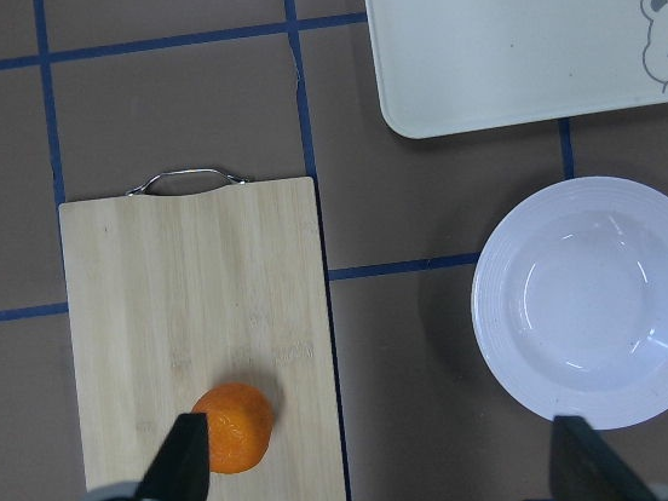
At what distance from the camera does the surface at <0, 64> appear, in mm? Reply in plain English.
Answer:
The estimated depth of the surface at <0, 64> from the camera is 518 mm.
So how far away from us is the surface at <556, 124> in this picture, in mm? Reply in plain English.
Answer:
In this image, the depth of the surface at <556, 124> is roughly 521 mm.
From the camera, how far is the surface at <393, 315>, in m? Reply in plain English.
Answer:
Looking through the camera, the surface at <393, 315> is about 0.535 m away.
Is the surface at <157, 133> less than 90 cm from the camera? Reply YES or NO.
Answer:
YES.
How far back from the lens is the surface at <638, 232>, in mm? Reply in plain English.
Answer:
From the lens, the surface at <638, 232> is about 515 mm away.
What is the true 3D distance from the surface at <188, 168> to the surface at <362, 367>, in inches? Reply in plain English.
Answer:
The distance separating the surface at <188, 168> and the surface at <362, 367> is roughly 9.7 in.
